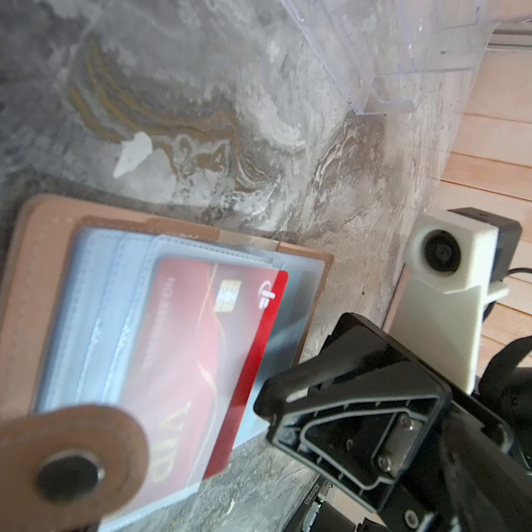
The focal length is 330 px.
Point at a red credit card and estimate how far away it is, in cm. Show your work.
Location: (212, 305)
Opposite edges: (156, 500), (224, 263)
Span in the image = sqrt((224 - 156)^2 + (500 - 263)^2) = 247 px
Physical span ≈ 8.6 cm
Distance from the camera = focal length * physical span / span in the image = 330 * 8.6 / 247 = 11.5 cm
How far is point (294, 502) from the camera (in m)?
0.383
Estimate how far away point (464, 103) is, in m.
0.542
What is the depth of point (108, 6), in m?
0.068
